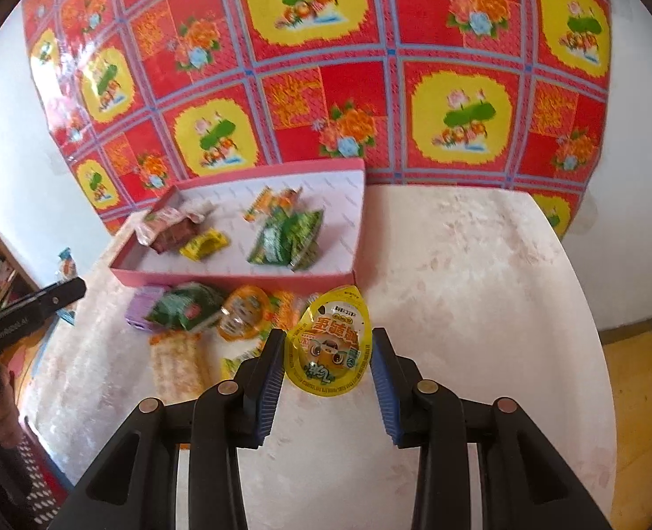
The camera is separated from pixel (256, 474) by 12.7 centimetres.
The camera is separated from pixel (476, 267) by 20.1 centimetres.
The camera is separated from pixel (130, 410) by 16.0 centimetres.
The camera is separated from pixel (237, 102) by 25.8 centimetres.
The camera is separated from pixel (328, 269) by 23.0 centimetres.
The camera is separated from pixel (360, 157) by 29.7 centimetres.
